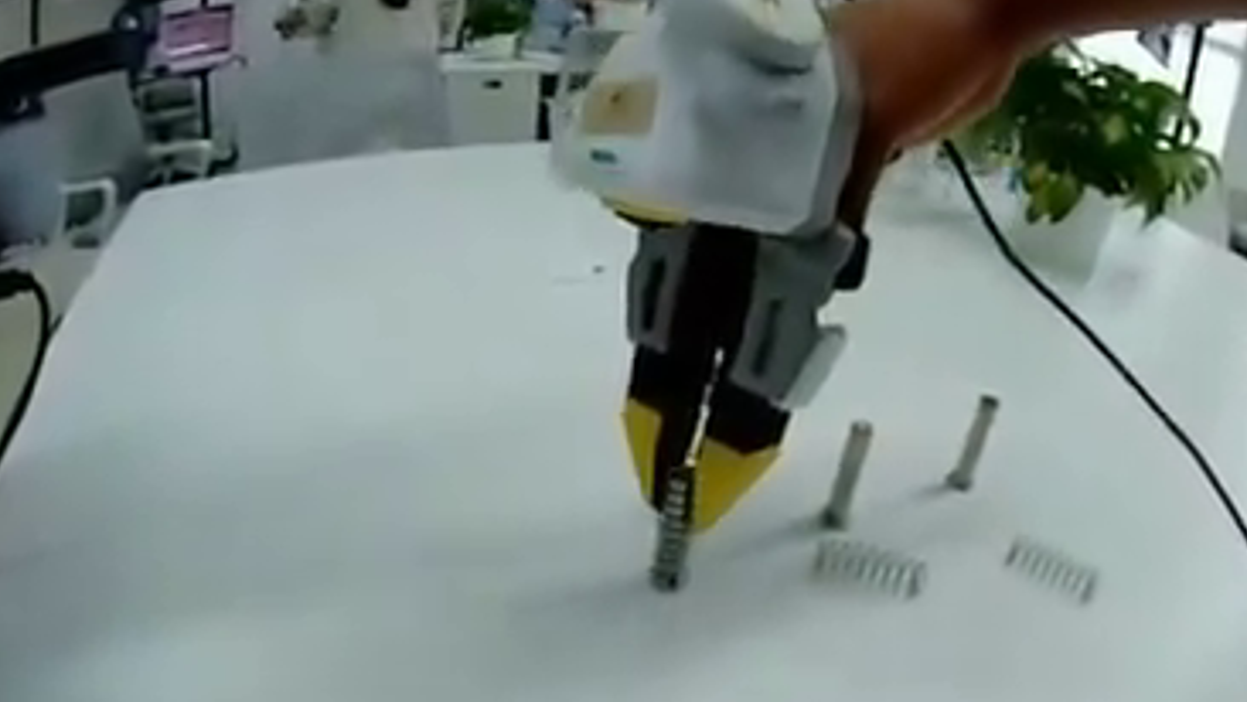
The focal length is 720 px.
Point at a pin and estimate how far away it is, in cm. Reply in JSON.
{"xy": [989, 403], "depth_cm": 38.0}
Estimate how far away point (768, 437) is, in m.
0.256
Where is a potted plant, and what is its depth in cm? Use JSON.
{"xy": [1095, 141], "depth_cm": 76.4}
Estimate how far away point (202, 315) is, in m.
0.462
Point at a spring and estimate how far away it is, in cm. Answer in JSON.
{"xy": [846, 563], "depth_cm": 33.9}
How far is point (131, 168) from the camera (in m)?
1.668
